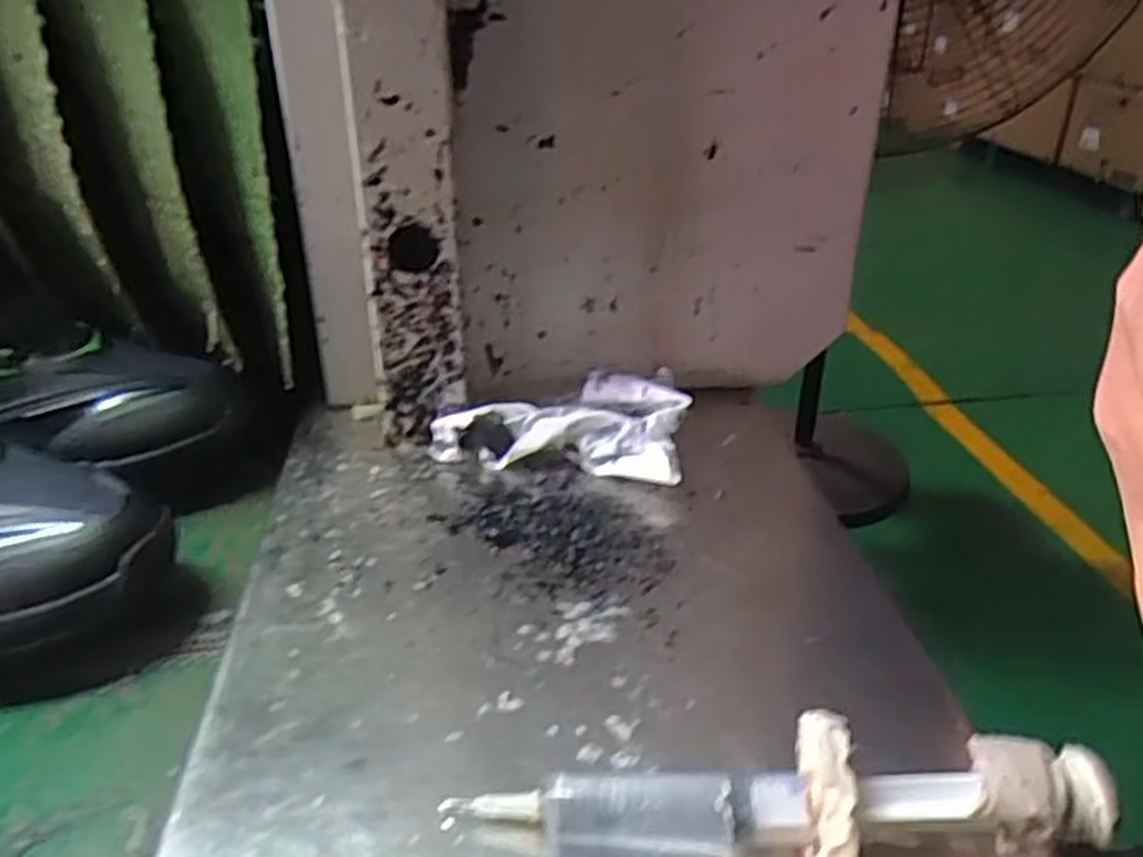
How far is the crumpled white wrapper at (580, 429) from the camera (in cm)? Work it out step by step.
Edges: (429, 426), (676, 448)
True size ~ 11.6 cm
Apparent size = sqrt((676 - 429)**2 + (448 - 426)**2) = 248 px
Focal length ~ 870 px
Distance from the camera = focal length * true size / apparent size = 870 * 11.6 / 248 = 40.7 cm
